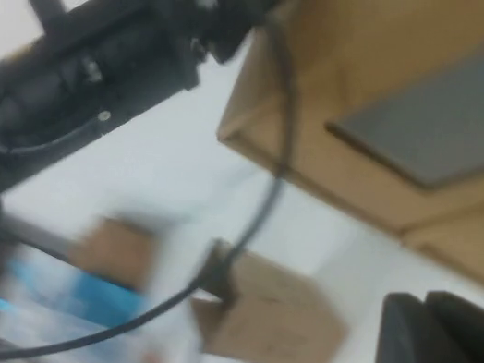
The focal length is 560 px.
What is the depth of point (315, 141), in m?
0.29
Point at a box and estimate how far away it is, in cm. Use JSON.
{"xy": [266, 319], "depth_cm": 58.5}
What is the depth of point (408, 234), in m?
0.35
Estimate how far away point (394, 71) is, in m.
0.23
